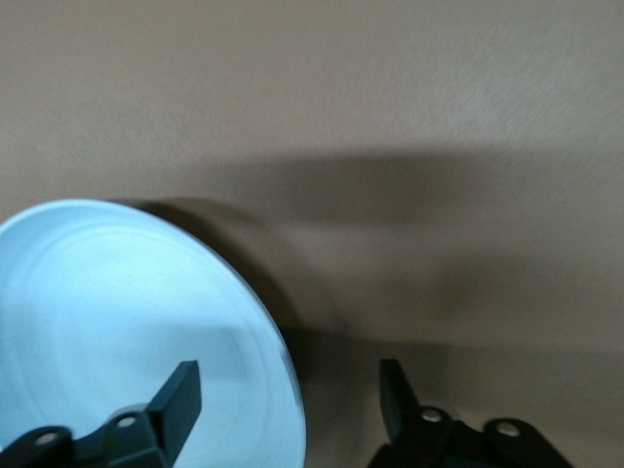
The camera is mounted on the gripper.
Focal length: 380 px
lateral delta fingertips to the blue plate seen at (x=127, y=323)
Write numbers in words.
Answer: left by nine centimetres
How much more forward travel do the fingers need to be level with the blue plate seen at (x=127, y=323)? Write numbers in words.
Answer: five centimetres
